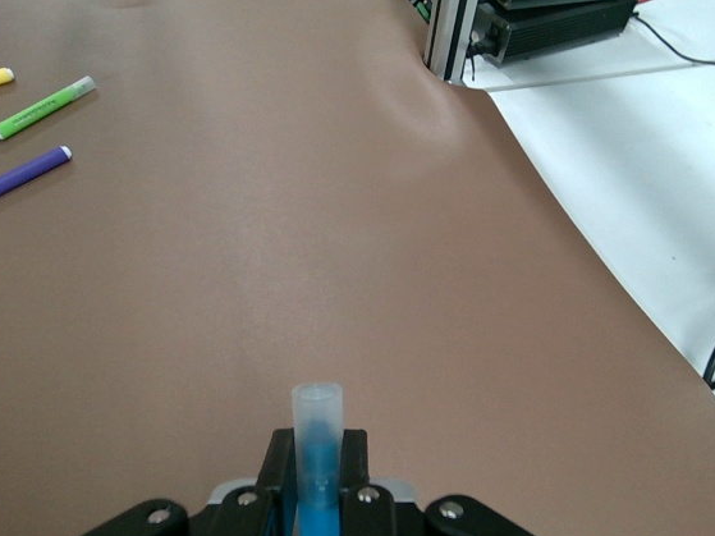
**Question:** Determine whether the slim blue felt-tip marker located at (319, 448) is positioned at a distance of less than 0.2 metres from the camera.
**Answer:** yes

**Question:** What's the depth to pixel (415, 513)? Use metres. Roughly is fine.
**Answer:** around 0.12 metres

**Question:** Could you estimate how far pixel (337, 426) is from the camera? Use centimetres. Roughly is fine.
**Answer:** around 15 centimetres

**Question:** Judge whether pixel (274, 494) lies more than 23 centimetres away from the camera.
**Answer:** no

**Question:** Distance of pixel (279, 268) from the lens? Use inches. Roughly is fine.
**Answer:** around 17 inches

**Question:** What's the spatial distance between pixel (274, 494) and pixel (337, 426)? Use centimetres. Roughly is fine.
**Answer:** around 3 centimetres

